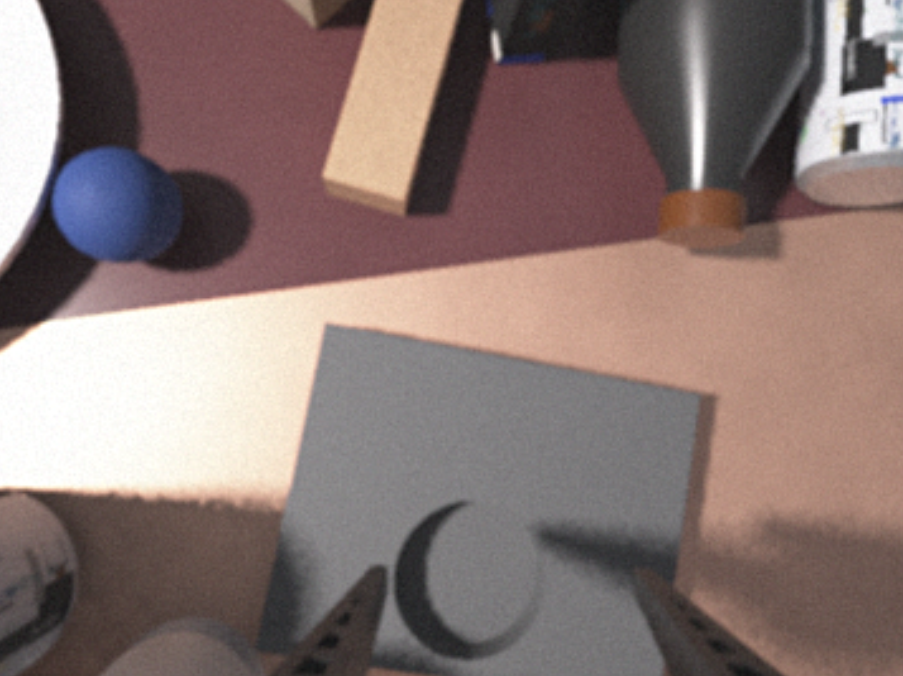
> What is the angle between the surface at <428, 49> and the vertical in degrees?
90
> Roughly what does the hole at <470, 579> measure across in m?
0.055
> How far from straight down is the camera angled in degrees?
8
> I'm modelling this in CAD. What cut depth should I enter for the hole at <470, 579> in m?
0.015
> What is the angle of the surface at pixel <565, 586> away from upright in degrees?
90
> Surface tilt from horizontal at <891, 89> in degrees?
25
